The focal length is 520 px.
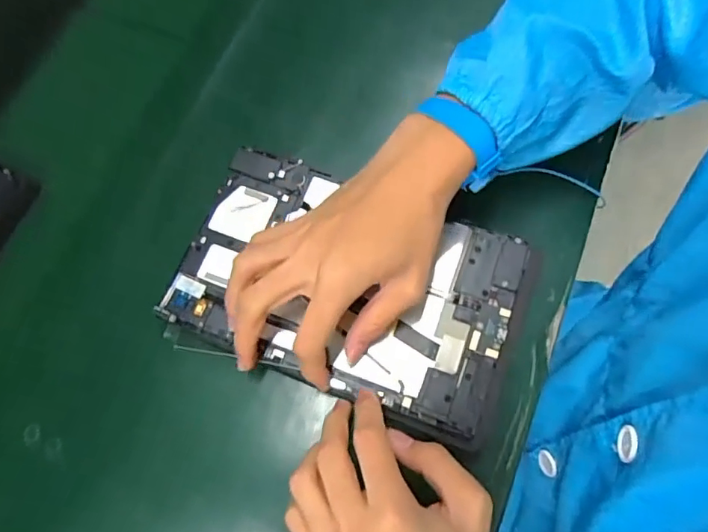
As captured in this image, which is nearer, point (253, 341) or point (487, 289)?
point (253, 341)

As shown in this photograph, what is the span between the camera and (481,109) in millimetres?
325

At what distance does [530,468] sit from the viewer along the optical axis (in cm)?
42.4

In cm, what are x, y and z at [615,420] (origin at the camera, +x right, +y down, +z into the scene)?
(15.6, 9.2, 30.6)

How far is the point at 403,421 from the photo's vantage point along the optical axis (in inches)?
13.89

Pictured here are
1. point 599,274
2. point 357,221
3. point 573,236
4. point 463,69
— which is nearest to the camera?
point 357,221

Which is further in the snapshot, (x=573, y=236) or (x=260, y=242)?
(x=573, y=236)

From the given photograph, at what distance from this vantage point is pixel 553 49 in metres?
0.330

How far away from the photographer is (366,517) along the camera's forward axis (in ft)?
0.918

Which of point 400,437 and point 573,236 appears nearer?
point 400,437

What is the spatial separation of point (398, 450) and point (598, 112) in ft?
0.875

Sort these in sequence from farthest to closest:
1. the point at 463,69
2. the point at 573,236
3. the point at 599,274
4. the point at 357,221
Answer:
the point at 599,274, the point at 573,236, the point at 463,69, the point at 357,221

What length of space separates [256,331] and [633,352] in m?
0.236

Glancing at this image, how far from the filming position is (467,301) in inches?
14.78

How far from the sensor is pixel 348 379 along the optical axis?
0.361 metres

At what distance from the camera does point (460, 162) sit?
0.322 meters

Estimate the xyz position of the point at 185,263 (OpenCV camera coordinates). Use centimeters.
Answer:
(-12.7, -0.2, 39.2)

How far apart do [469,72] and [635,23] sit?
0.356 feet

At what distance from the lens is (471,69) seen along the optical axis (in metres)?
0.344

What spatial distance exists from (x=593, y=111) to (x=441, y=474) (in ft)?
0.865

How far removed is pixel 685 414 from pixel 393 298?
16.7 centimetres

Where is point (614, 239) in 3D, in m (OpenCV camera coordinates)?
(0.691, -0.069, 1.355)

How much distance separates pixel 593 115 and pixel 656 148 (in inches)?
42.86
